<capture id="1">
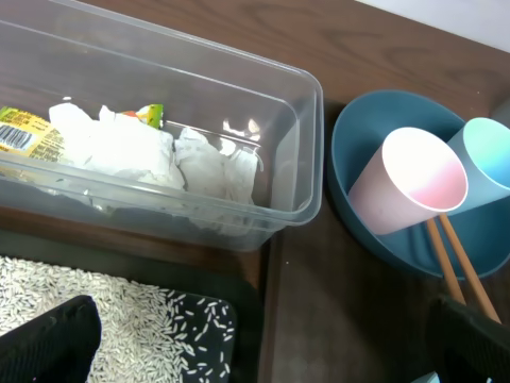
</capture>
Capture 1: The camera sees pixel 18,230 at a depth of 25.5 cm.
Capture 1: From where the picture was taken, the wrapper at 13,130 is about 26.6 cm away.
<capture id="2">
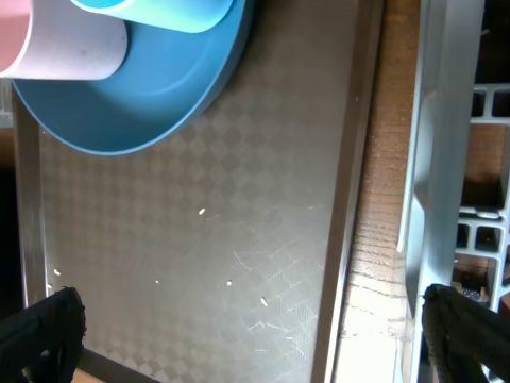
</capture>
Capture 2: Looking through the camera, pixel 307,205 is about 22.3 cm away.
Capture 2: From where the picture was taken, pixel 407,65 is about 18.8 cm away.
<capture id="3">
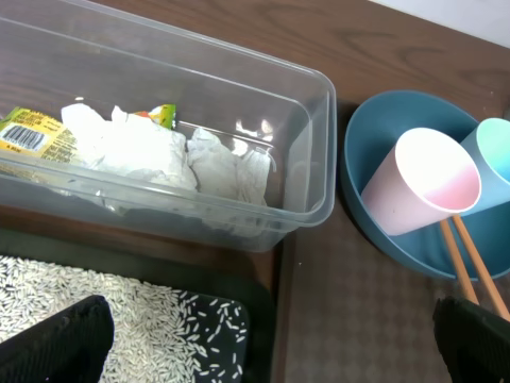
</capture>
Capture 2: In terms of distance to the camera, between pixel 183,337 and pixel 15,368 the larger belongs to pixel 183,337.
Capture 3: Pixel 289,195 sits 29.7 cm from the camera.
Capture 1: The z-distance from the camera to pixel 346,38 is 47.1 cm.
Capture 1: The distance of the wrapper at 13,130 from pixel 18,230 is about 7.8 cm.
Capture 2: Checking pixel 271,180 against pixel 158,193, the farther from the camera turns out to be pixel 158,193.
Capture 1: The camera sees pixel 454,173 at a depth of 28.1 cm.
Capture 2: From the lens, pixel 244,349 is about 25.9 cm away.
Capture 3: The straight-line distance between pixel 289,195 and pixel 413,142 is 11.3 cm.
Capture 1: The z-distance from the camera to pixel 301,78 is 26.9 cm.
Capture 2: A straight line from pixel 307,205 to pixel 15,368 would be 17.8 cm long.
